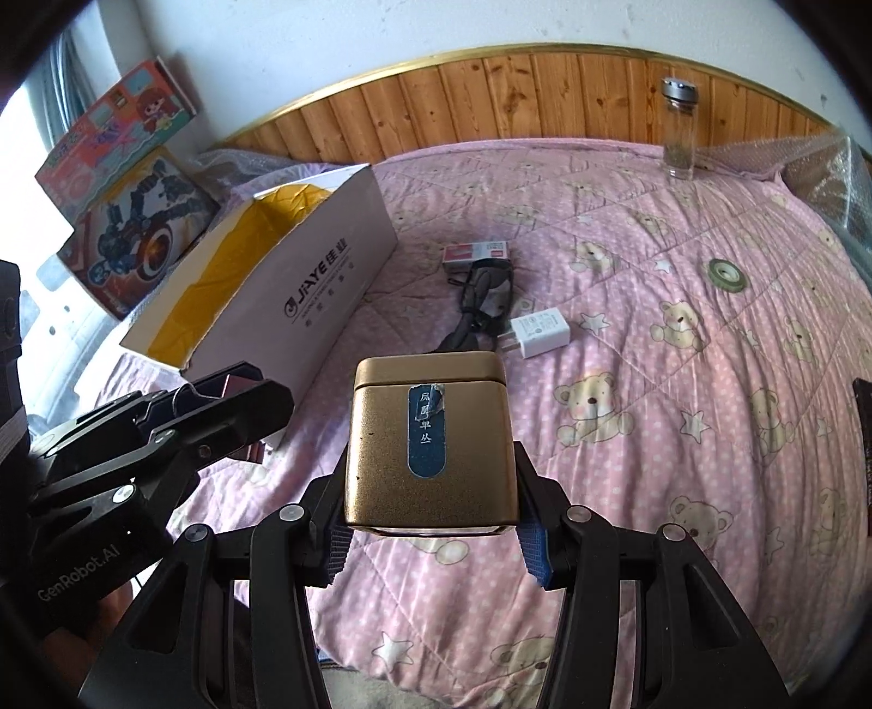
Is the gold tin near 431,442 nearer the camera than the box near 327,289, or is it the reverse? The gold tin
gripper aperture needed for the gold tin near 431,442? Around 4.4 cm
